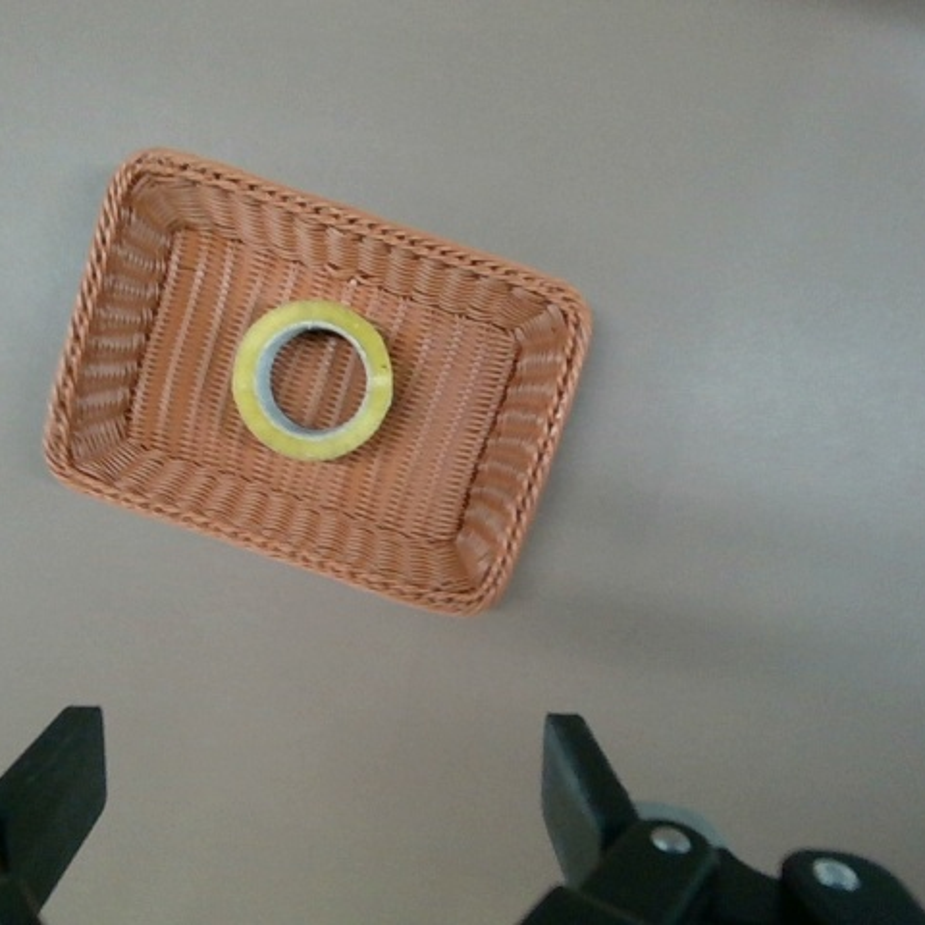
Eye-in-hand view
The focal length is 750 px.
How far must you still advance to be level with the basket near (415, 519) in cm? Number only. 42.2
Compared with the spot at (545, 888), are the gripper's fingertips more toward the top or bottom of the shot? top
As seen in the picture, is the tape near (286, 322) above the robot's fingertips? yes
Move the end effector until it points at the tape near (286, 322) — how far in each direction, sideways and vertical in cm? 5.0 to the left / 13.3 up
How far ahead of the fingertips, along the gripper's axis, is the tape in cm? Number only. 36.8
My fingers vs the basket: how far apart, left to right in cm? 4.3 to the right
